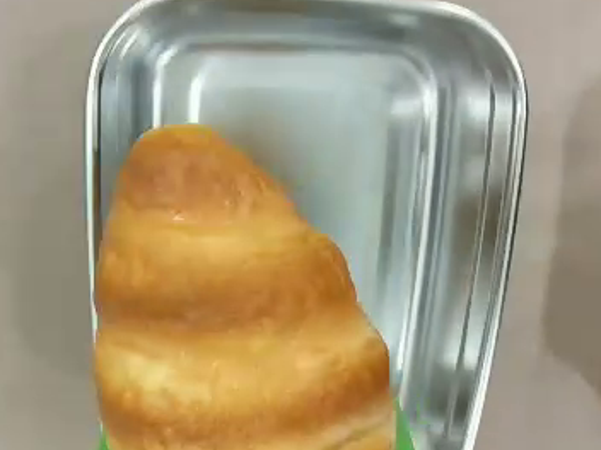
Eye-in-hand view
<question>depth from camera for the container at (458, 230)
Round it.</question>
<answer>21 centimeters</answer>
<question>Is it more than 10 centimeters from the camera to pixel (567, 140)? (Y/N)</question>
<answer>Y</answer>
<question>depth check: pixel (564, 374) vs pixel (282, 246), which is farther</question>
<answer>pixel (564, 374)</answer>
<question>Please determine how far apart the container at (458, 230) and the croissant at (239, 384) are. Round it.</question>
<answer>14 centimeters</answer>
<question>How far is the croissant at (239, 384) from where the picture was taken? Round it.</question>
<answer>9 centimeters</answer>
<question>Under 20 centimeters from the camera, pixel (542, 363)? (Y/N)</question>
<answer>N</answer>
